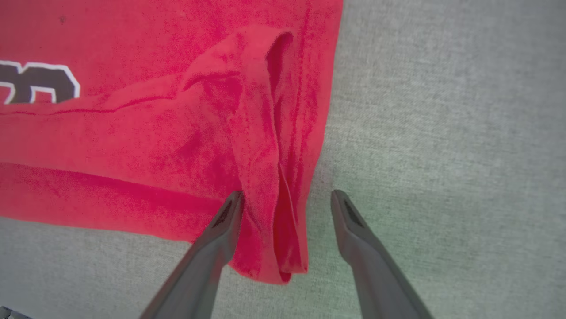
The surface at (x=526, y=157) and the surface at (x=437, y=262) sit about 6.7 centimetres from each other.
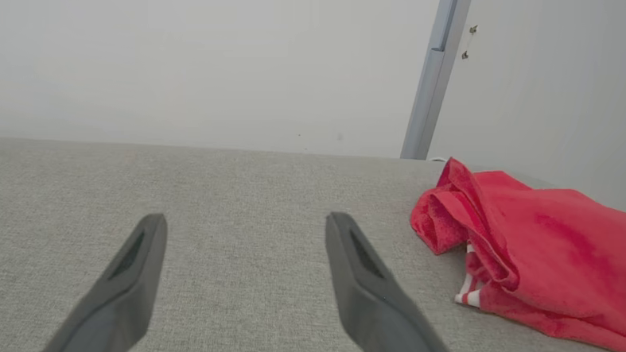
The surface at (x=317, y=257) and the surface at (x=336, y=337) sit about 6.5 centimetres from each other.
